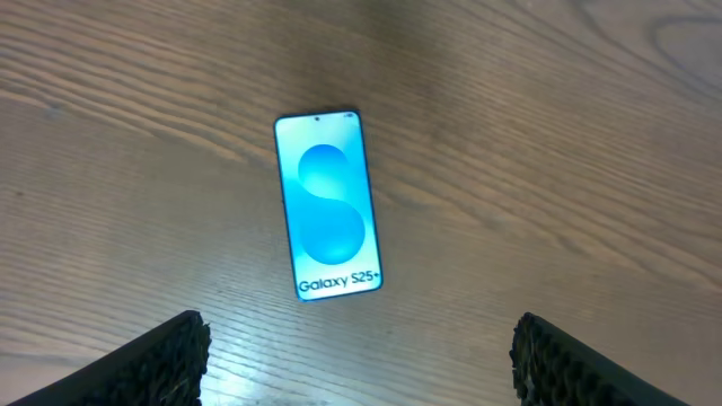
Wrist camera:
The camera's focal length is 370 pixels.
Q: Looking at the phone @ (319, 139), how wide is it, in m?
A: 0.075
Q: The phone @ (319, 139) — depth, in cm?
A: 31.3
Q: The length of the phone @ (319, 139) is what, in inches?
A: 6.1
